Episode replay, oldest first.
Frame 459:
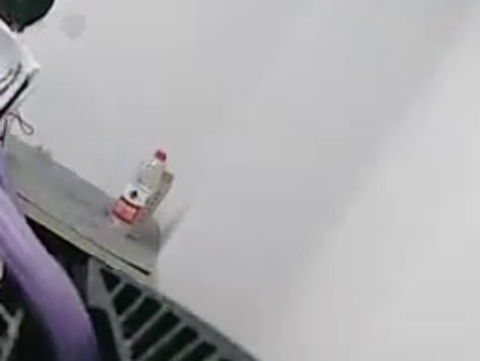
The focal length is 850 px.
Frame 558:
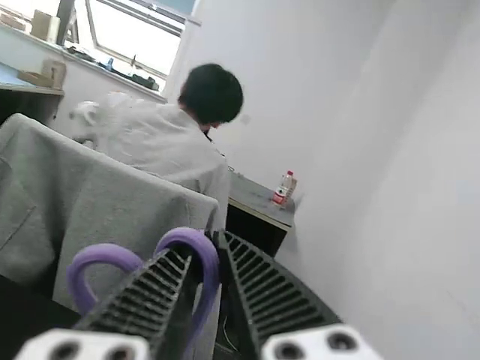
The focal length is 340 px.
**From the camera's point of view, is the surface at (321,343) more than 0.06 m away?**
yep

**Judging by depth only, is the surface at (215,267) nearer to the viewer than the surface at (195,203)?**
yep

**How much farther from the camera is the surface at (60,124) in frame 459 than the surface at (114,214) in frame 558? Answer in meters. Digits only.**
1.59

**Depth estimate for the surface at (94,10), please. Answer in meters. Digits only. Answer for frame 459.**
2.20

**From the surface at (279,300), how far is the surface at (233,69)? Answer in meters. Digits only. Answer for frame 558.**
2.17

